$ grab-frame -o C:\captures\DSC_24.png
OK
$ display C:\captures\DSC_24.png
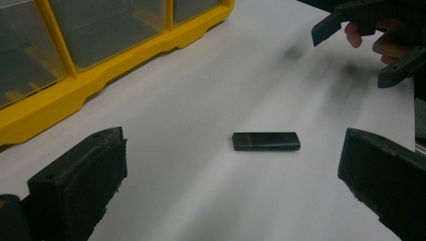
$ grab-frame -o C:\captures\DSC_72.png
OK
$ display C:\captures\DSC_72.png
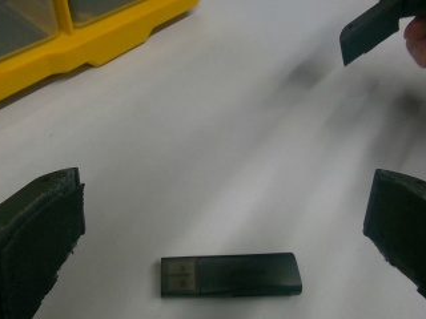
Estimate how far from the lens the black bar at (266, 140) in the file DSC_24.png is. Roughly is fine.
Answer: 197 mm.
